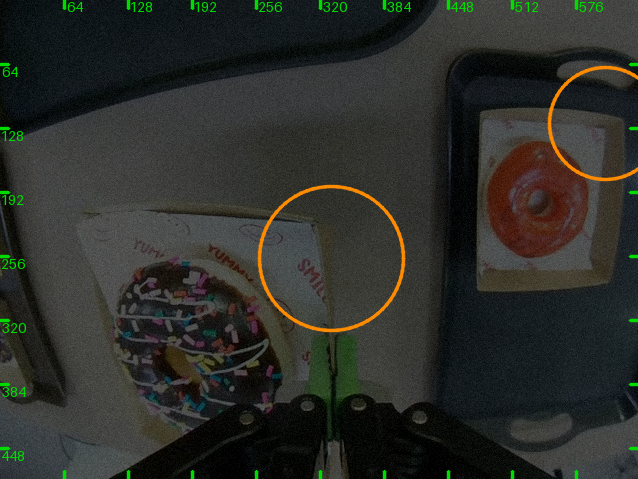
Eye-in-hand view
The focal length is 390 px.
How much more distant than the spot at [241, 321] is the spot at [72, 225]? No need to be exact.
Just about 23 cm.
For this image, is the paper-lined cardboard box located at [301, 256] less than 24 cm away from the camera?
yes
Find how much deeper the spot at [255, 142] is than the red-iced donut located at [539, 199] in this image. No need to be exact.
Around 5 cm deeper.
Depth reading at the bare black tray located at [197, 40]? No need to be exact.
30 cm, roughly.
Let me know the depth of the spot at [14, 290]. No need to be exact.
Looks like 42 cm.
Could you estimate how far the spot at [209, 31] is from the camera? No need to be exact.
The spot at [209, 31] sits about 30 cm away.
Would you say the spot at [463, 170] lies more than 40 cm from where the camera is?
no
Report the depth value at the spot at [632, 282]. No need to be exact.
Around 31 cm.
